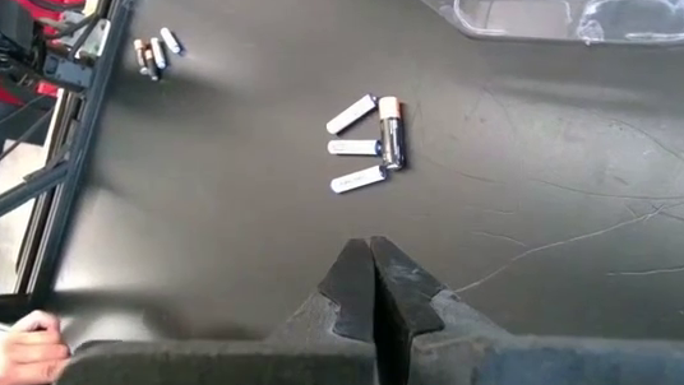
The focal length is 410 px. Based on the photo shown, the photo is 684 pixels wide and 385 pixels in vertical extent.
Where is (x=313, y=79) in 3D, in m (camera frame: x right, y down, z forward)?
(-0.024, -0.094, 0.343)

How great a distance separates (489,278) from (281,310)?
0.540ft

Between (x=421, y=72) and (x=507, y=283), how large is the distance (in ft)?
0.486

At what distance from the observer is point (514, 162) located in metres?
0.245

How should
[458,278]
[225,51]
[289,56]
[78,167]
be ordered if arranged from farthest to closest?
[78,167]
[225,51]
[289,56]
[458,278]

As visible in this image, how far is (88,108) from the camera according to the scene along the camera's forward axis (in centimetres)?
56.4

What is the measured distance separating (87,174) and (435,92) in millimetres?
512

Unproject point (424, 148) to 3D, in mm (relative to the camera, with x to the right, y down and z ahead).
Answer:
(54, -29, 278)

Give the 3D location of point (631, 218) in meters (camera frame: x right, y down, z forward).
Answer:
(0.142, 0.013, 0.210)

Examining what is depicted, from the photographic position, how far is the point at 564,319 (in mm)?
220

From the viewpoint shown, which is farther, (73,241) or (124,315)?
(73,241)

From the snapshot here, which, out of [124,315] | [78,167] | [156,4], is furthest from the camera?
[78,167]

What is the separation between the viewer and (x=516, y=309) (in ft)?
0.767

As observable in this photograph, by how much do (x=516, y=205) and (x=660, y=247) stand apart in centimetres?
6.7

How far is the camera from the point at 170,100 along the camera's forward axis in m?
0.468

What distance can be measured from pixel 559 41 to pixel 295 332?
9.66 inches

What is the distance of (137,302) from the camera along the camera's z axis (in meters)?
0.451

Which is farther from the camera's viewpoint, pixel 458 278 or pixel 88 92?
pixel 88 92

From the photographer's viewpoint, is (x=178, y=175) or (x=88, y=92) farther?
(x=88, y=92)

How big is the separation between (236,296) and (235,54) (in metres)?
0.235

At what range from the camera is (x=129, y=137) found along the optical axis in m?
0.510

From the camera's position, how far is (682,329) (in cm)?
19.4

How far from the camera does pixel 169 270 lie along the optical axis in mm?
424
